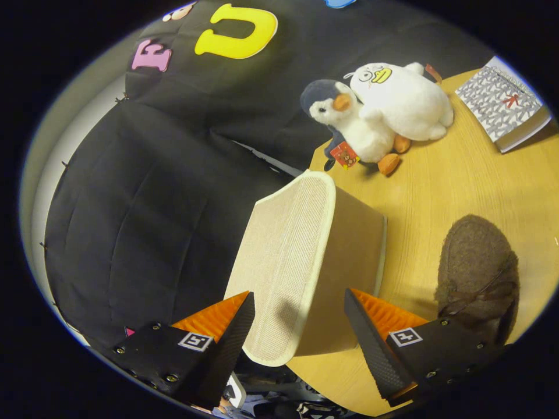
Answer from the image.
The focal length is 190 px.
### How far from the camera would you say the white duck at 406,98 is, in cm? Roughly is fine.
18 centimeters

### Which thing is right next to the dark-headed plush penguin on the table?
A white plush toy with a yellow beak is right next to it.

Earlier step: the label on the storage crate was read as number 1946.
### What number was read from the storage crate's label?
The number read from the label was 1946.

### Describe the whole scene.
A wooden table holds two plush toys, a book-like object with a patterned cover, a brown shoe and a beige fabric bin. Black fabric hangs behind it with colourful letters attached. Two black and orange gripper fingers with square markers reach in from the bottom of the view.

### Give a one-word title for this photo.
Tabletop

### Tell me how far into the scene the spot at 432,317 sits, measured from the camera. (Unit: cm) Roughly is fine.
14 centimeters

